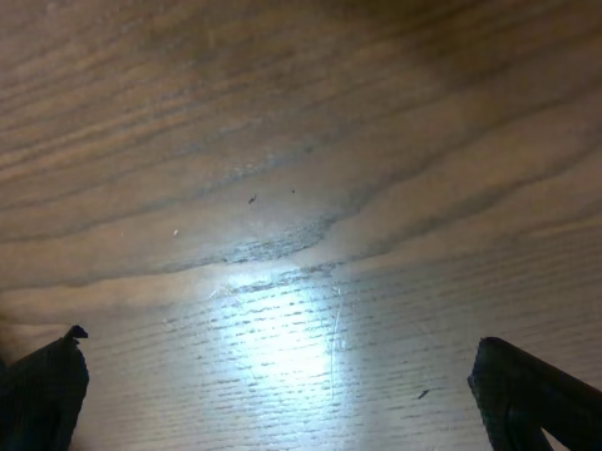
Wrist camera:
Quick one: depth of the spot at pixel (238,164)? 6.5 in
Quick one: depth of the spot at pixel (462,33)? 5.6 in
Tell me if the spot at pixel (181,135) is beyond 3 in from the camera. Yes
Give the depth of the spot at pixel (240,39) relative to the camera. 5.9 in
